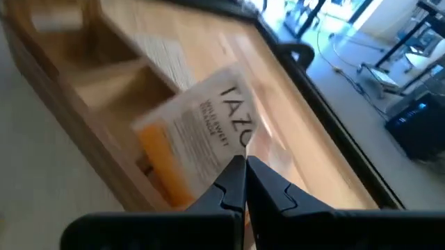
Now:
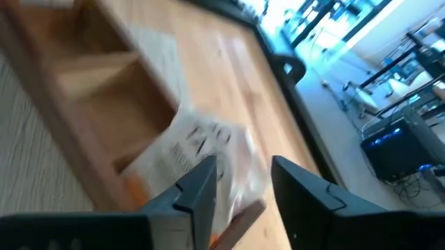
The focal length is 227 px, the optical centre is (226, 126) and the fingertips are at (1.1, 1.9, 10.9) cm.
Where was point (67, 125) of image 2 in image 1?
[90, 132]
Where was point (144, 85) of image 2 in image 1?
[157, 88]
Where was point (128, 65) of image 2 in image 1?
[140, 71]
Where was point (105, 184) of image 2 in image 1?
[133, 183]
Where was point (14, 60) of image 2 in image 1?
[38, 83]
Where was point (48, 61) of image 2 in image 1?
[66, 77]
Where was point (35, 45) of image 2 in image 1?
[52, 64]
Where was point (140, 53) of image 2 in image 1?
[147, 58]
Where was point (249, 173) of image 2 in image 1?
[269, 154]
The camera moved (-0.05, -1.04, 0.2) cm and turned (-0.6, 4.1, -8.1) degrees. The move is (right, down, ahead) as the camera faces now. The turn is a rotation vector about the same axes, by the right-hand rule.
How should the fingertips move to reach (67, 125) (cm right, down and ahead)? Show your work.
Same point in image 1: (90, 132)
Lens distortion: small
With the camera's turn undone = (90, 132) rotated by (0.6, -4.1, 8.1) degrees = (68, 109)
Parallax in y = 109 - 125 = -16 px
Pixels from centre = 109 - 126 = -17 px
Depth = (focal length * move down - pixels from centre * move ahead) / parallax = (227 * (-1.04) - (-17) * 0.2) / (-16) = (-236.08 - (-3.4)) / (-16) = -232.68 / (-16) = 14.5 cm
Right of the camera ~ -10.3 cm
Down from the camera ~ -0.1 cm
From the fingertips = (right, down, depth) - fingertips = (-10.3, -0.1, 14.5) - (1.1, 1.9, 10.9) = (-11.4, -2.0, 3.6) cm
If I closed now, would that point be between the fingertips? no
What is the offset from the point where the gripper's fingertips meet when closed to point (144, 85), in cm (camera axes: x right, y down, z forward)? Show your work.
Same point in image 1: (157, 88)
Lens distortion: small
With the camera's turn undone = (157, 88) rotated by (0.6, -4.1, 8.1) degrees = (145, 74)
Parallax in y = 74 - 85 = -11 px
Pixels from centre = 74 - 126 = -52 px
Depth = (focal length * move down - pixels from centre * move ahead) / parallax = (227 * (-1.04) - (-52) * 0.2) / (-11) = (-236.08 - (-10.4)) / (-11) = -225.68 / (-11) = 20.5 cm
Right of the camera = (x - centre x) * depth / focal length = (144 - 226) * 20.5 / 227 = -7.4 cm
Down from the camera = (y - centre y) * depth / focal length = (85 - 126) * 20.5 / 227 = -3.7 cm
From the fingertips = (right, down, depth) - fingertips = (-7.4, -3.7, 20.5) - (1.1, 1.9, 10.9) = (-8.5, -5.6, 9.6) cm
If I closed now, would that point be between the fingertips? no
